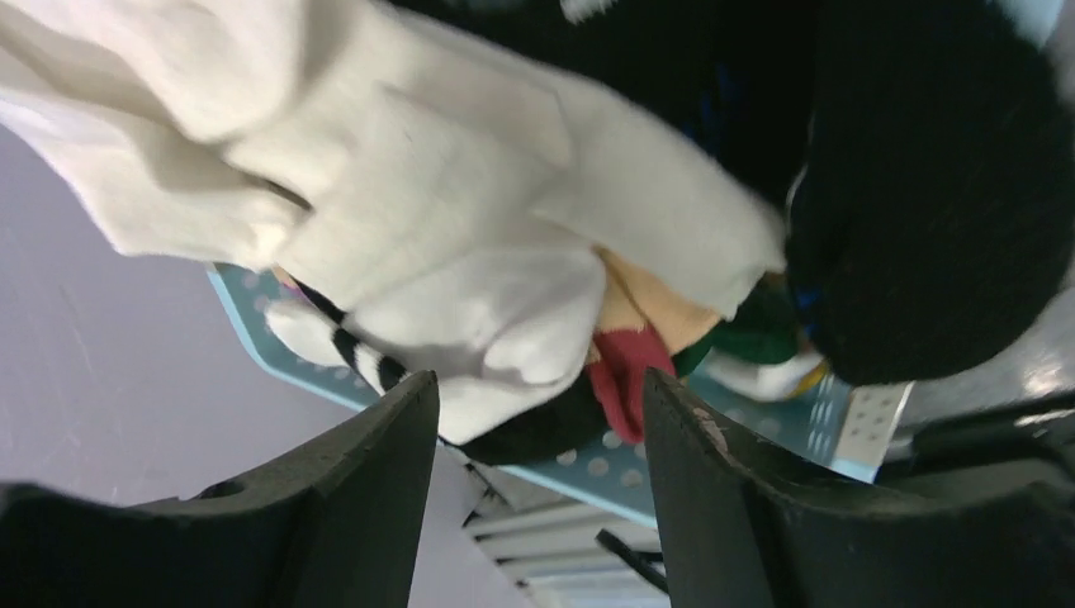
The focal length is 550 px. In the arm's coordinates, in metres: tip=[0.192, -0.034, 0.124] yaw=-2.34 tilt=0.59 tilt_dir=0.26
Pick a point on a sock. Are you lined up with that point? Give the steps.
Sock: at (931, 240)
Going straight down, the gripper lands at: (574, 333)
Error right in the picture ≈ 0.074 m
Error up in the picture ≈ 0.056 m
Picture right, in the arm's axes = (cos(yaw), sin(yaw)) = (cos(-2.34), sin(-2.34)) = (-0.696, -0.718)
Picture up, in the arm's axes = (-sin(yaw), cos(yaw)) = (0.718, -0.696)
Move = error right · picture right + error up · picture up = 0.074 · (-0.696, -0.718) + 0.056 · (0.718, -0.696) = (-0.011, -0.092) m
Goal = tip + move = (0.192, -0.034) + (-0.011, -0.092) = (0.181, -0.126) m
Length of the move = √((-0.011)² + (-0.092)²) = 0.093 m
Lined up (within 0.02 m)? 0.093 ≥ 0.02, so no
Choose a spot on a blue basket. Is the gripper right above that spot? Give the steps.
Blue basket: at (598, 474)
Going straight down, the gripper lands at: (574, 333)
Error right in the picture ≈ 0.003 m
Error up in the picture ≈ -0.086 m
Picture right, in the arm's axes = (cos(yaw), sin(yaw)) = (cos(-2.34), sin(-2.34)) = (-0.696, -0.718)
Picture up, in the arm's axes = (-sin(yaw), cos(yaw)) = (0.718, -0.696)
Move = error right · picture right + error up · picture up = 0.003 · (-0.696, -0.718) + (-0.086) · (0.718, -0.696) = (-0.064, 0.058) m
Goal = tip + move = (0.192, -0.034) + (-0.064, 0.058) = (0.128, 0.024) m
Length of the move = √((-0.064)² + 0.058²) = 0.086 m
Lined up (within 0.02 m)? 0.086 ≥ 0.02, so no
